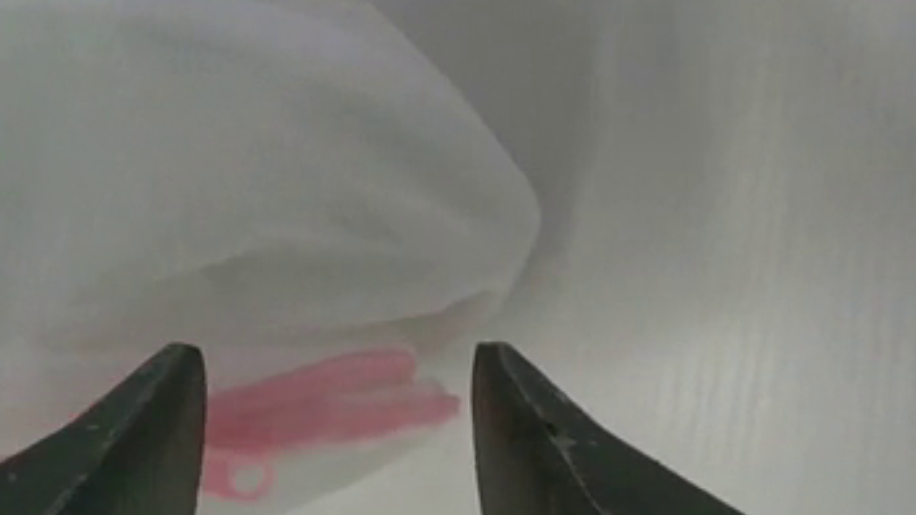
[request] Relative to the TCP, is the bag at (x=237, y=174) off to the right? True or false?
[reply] False.
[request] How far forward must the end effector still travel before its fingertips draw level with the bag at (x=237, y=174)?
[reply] 4.9 centimeters.
